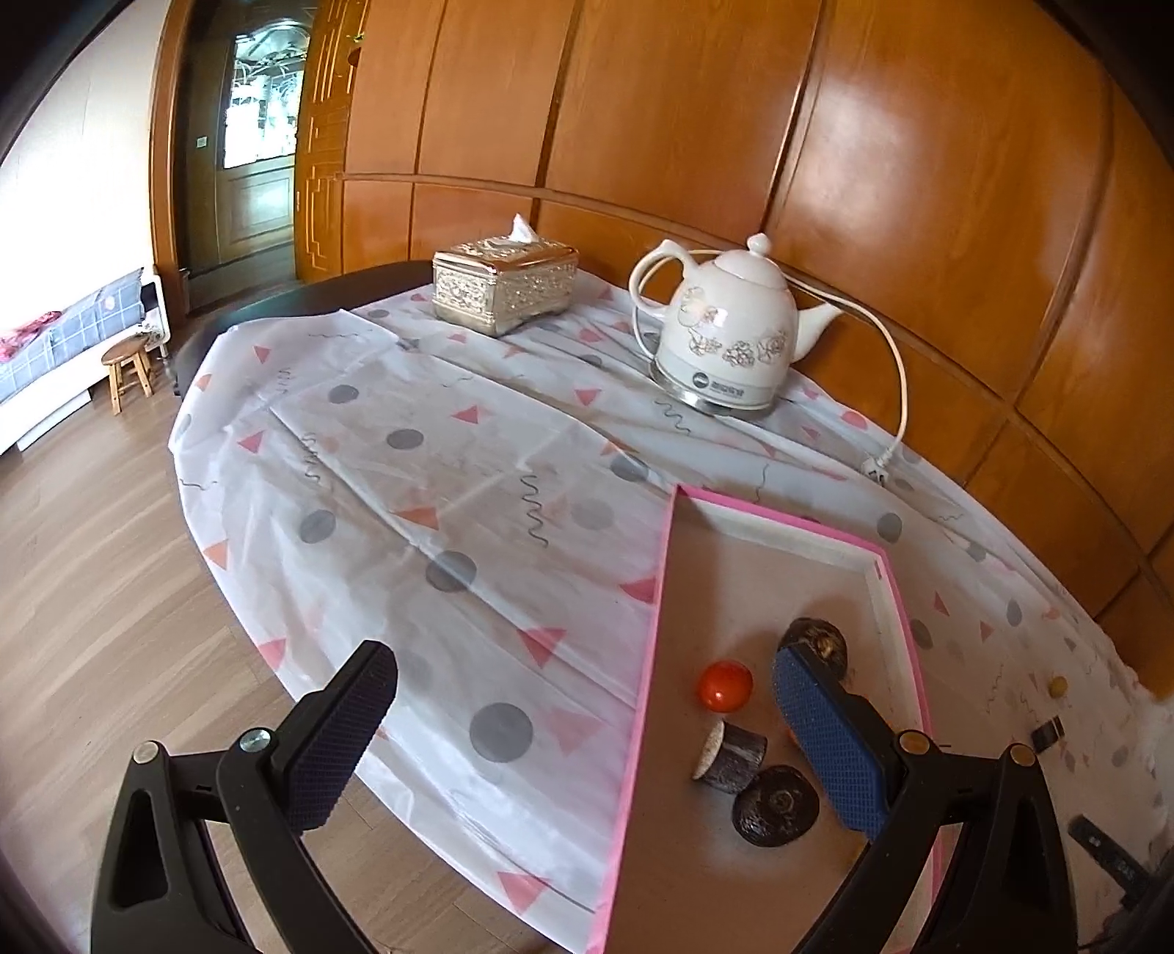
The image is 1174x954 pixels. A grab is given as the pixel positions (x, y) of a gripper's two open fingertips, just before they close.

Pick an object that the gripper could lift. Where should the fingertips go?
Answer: [[668, 700], [762, 686]]

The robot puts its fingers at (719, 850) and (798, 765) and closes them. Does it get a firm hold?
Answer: Yes

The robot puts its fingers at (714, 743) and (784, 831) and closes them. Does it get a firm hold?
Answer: No

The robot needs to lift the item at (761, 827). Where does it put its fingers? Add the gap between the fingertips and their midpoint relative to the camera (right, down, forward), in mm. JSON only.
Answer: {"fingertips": [[704, 826], [787, 754]], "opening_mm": 63, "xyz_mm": [82, 136, 181]}

